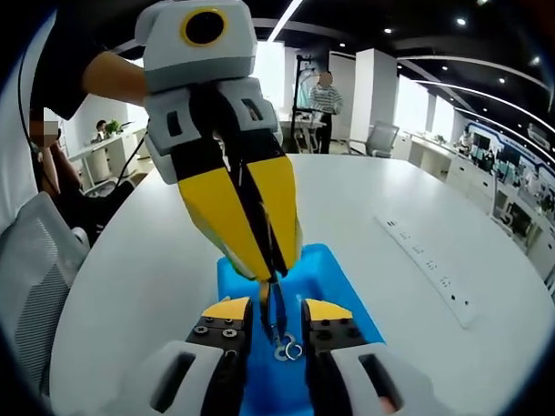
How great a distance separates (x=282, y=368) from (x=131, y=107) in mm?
5098

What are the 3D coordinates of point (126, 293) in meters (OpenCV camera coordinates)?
(-0.202, 0.111, 0.177)

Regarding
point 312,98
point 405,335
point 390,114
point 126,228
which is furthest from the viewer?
point 390,114

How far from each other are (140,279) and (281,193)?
250mm

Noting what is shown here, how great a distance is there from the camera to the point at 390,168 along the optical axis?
67.6 cm

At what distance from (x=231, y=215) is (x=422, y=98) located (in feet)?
19.829

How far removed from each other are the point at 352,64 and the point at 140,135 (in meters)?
4.967

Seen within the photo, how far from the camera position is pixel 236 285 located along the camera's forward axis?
7.93 inches

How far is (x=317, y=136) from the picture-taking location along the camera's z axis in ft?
7.323

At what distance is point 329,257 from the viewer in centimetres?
19.7

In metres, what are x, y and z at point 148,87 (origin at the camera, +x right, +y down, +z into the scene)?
(-0.085, -0.080, 0.087)

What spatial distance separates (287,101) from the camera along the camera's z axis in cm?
375.4

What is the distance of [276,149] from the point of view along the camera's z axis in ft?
0.296

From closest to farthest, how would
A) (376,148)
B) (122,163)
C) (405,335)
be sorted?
(405,335), (376,148), (122,163)

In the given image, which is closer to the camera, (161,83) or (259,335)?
(161,83)

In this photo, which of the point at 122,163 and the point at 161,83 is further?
the point at 122,163

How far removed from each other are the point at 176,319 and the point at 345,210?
0.350m

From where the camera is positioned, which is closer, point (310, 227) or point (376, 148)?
point (310, 227)

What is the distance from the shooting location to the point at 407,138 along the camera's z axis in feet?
7.469

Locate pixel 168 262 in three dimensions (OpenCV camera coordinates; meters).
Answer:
(-0.157, 0.078, 0.238)

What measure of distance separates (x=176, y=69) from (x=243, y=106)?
2.09 inches

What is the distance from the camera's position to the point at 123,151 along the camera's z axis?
232.7 cm

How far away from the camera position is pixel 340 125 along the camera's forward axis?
4051 mm
